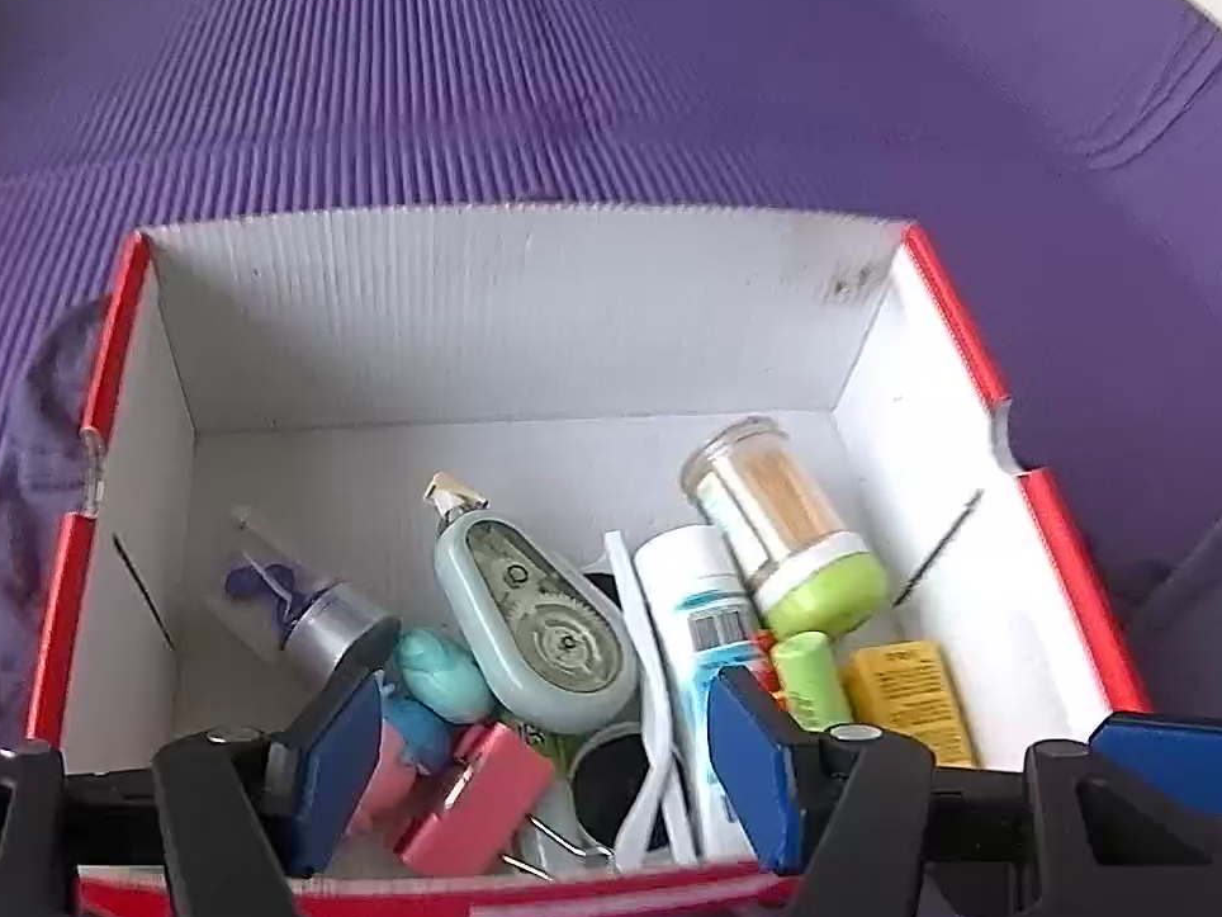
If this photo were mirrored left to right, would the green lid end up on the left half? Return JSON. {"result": "yes"}
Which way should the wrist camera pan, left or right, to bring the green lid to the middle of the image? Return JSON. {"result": "right"}
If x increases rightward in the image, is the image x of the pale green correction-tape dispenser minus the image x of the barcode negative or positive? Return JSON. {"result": "negative"}
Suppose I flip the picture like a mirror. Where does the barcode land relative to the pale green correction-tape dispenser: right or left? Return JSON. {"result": "left"}
